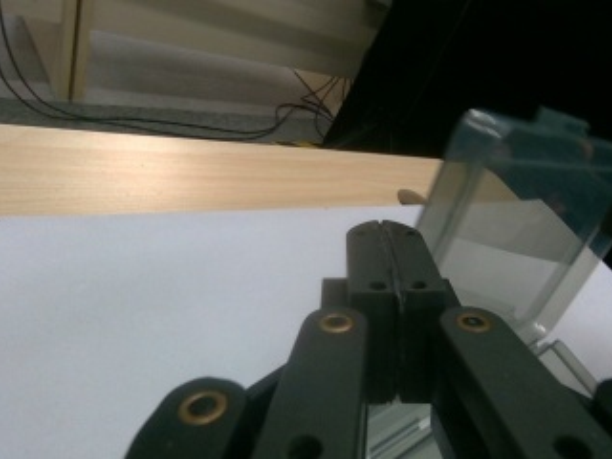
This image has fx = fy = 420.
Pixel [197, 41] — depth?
Looks like 1.40 m.
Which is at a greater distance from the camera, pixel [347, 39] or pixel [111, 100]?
My answer is pixel [347, 39].
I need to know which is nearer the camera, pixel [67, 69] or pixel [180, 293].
Pixel [180, 293] is closest.
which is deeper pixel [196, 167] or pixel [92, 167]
Pixel [196, 167].
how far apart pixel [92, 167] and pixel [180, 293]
0.13 m or so.
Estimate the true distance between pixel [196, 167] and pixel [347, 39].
Somewhere around 1.55 m.
